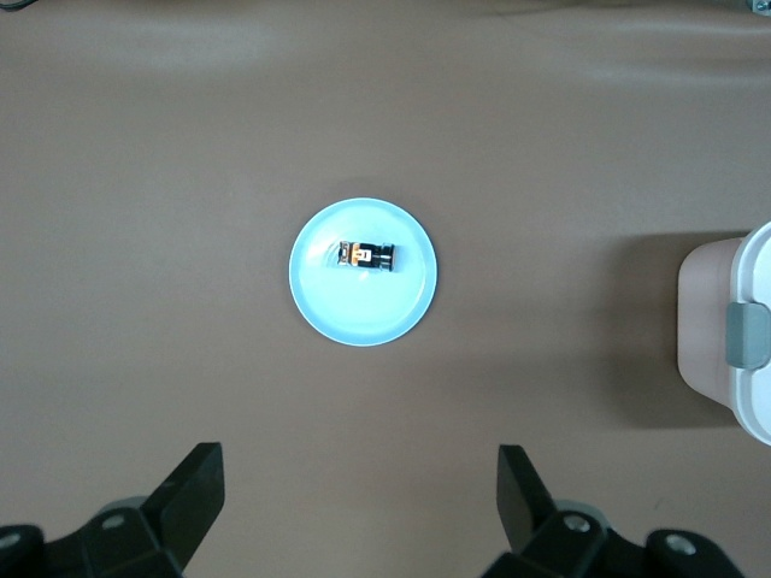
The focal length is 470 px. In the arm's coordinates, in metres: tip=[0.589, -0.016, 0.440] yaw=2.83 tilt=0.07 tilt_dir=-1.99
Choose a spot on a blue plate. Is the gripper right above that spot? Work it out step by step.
Blue plate: pixel (357, 306)
Where the gripper would land: (379, 336)
Offset right in the picture ≈ -0.028 m
Offset up in the picture ≈ 0.038 m
Picture right, in the arm's axes = (cos(yaw), sin(yaw)) = (cos(2.83), sin(2.83)) = (-0.952, 0.307)
Picture up, in the arm's axes = (-sin(yaw), cos(yaw)) = (-0.307, -0.952)
Move = offset right · picture right + offset up · picture up = -0.028 · (-0.952, 0.307) + 0.038 · (-0.307, -0.952) = (0.015, -0.045) m
New position = tip + move = (0.589, -0.016) + (0.015, -0.045) = (0.604, -0.061) m
Distance to move = √(0.015² + (-0.045)²) = 0.047 m
Lined up (within 0.02 m)? 0.047 ≥ 0.02, so no
